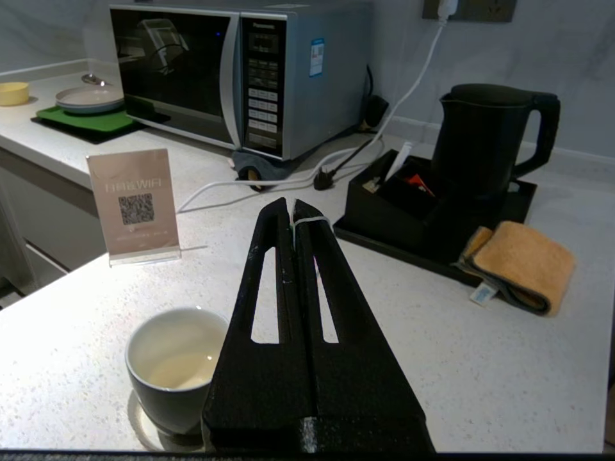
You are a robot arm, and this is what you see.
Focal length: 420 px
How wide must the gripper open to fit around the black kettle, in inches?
From the image, the width of the black kettle is estimated at 7.4 inches.

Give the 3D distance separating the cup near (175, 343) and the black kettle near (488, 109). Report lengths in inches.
The direct distance between the cup near (175, 343) and the black kettle near (488, 109) works out to 22.0 inches.

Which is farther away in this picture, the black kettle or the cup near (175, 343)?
As for the black kettle and the cup near (175, 343), the farther away is the black kettle.

